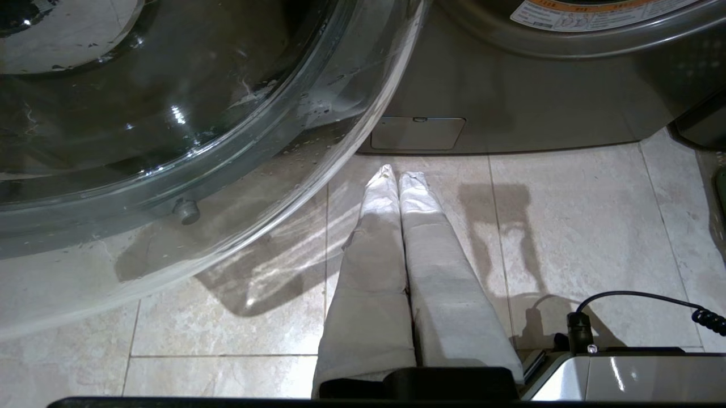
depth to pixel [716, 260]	27 in
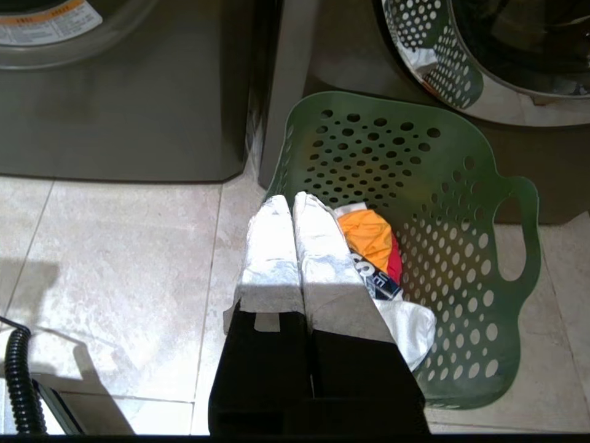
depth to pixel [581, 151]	25 in
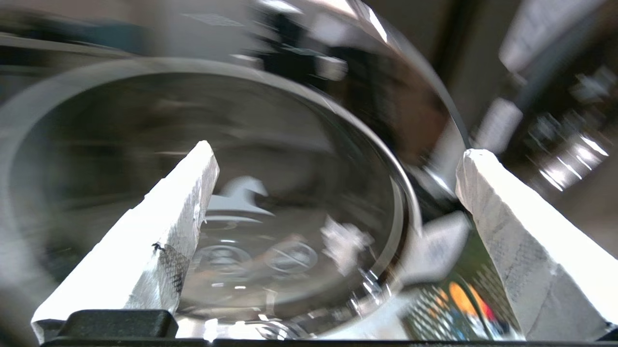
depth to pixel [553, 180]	32 in
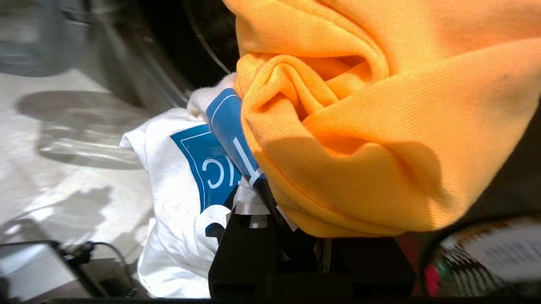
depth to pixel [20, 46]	22 in
